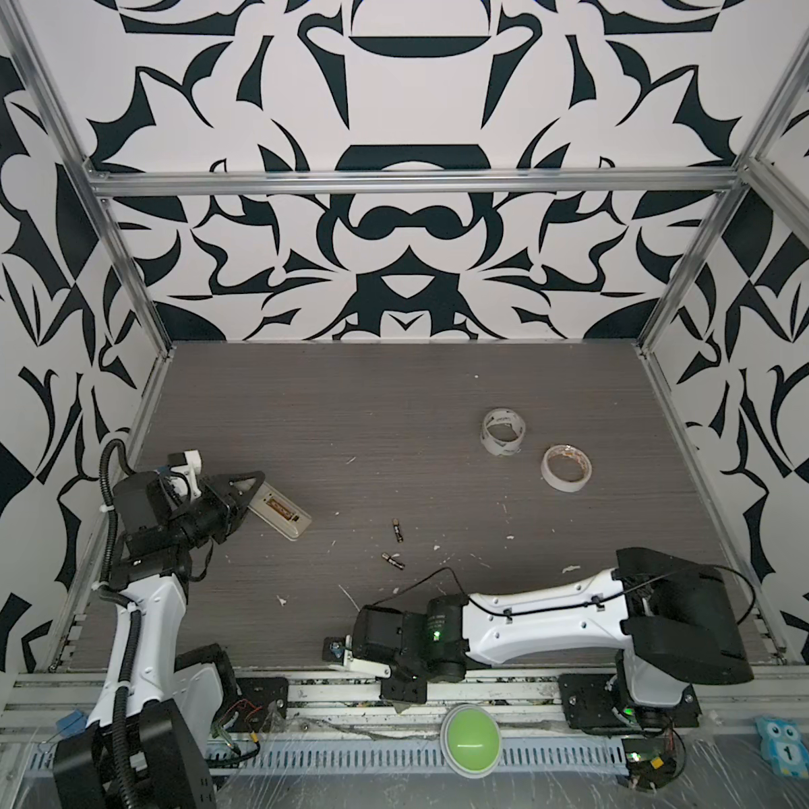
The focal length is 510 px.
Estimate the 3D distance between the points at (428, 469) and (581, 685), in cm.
43.4
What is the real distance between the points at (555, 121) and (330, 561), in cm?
86.0
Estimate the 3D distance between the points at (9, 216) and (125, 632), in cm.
64.6
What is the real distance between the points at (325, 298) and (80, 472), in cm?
60.8
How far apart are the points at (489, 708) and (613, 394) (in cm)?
71.9
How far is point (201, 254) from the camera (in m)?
1.080
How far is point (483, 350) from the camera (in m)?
1.251
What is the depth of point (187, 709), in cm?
55.0
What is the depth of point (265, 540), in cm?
77.0
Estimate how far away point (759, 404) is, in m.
0.913
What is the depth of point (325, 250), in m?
1.085
